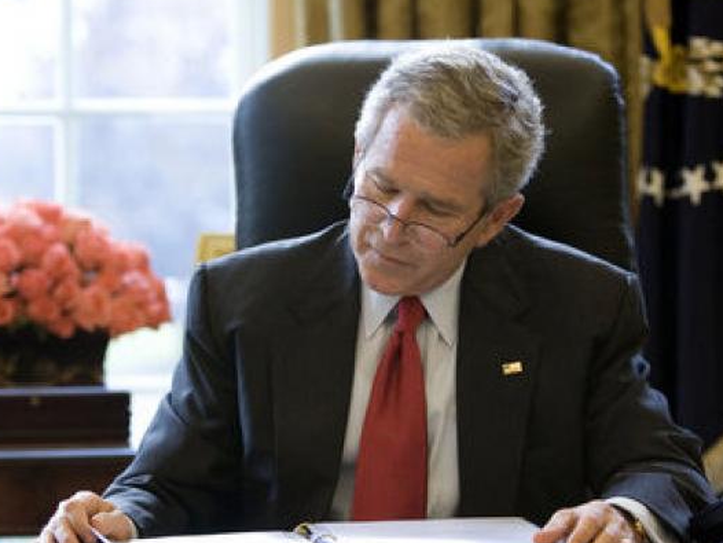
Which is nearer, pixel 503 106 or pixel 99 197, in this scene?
pixel 503 106

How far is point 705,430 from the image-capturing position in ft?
25.0

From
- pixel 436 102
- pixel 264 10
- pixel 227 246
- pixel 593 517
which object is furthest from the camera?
pixel 264 10

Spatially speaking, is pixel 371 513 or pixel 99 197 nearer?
pixel 371 513

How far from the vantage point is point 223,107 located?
8305 millimetres

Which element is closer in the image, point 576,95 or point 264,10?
point 576,95

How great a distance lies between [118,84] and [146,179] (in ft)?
0.78

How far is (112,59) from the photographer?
831 cm

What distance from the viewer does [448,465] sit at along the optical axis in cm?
460

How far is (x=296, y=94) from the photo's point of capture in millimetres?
5130

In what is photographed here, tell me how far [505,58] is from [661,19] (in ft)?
8.00

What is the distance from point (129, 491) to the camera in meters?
4.30

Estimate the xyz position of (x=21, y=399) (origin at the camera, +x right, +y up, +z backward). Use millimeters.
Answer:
(-596, -224, -6049)

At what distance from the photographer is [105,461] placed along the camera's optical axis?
578 cm

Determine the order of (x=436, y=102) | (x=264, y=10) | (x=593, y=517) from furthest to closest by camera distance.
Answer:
1. (x=264, y=10)
2. (x=436, y=102)
3. (x=593, y=517)

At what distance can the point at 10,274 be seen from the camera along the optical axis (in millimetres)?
6346

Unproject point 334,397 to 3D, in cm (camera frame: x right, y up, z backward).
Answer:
(-4, -17, -458)

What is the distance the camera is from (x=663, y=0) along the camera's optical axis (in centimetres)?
756

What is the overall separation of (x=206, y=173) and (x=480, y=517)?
3.95m

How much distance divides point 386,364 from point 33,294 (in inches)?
70.1

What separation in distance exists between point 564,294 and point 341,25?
9.38ft

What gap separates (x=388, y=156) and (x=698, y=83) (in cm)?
325

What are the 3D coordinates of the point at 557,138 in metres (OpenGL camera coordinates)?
(0.29, 0.20, -5.07)
